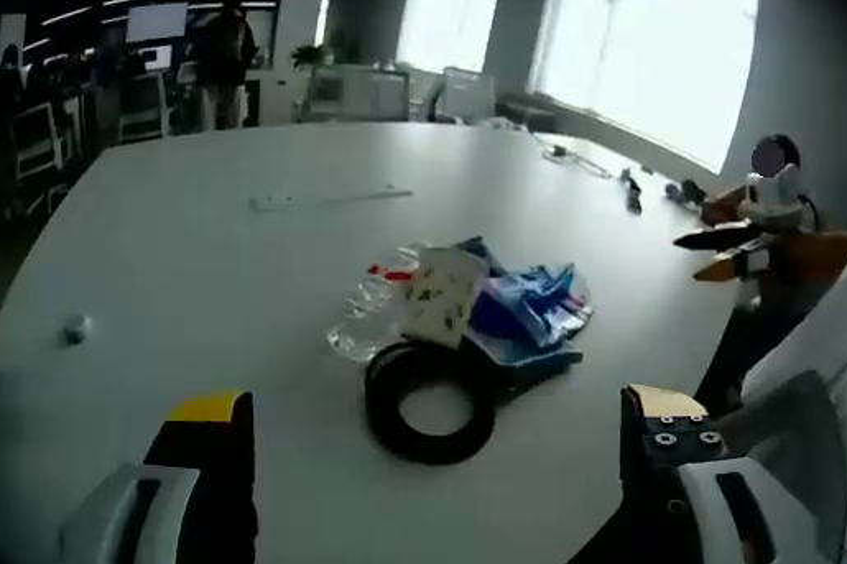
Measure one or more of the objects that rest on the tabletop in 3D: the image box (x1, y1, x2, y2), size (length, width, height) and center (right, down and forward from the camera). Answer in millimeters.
black tape roll: [365, 342, 497, 465]; [105, 103, 17]; [7, 99, 275] mm

